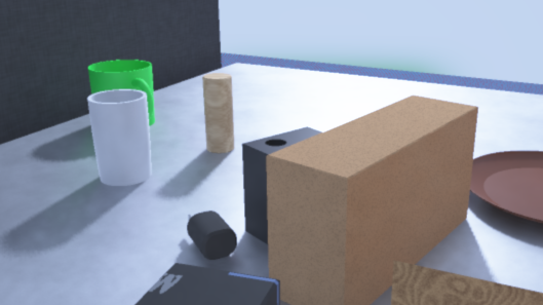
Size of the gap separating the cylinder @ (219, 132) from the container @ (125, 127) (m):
0.073 m
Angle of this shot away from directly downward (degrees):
70°
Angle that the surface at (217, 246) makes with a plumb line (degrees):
0°
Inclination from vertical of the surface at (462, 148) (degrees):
0°
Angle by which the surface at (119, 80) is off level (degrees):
89°
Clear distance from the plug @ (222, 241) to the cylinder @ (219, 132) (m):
0.173 m
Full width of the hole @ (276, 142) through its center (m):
0.017 m
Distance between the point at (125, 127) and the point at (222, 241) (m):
0.176 m
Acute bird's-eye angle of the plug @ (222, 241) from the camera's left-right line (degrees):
65°
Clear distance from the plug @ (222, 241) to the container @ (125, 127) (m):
0.117 m
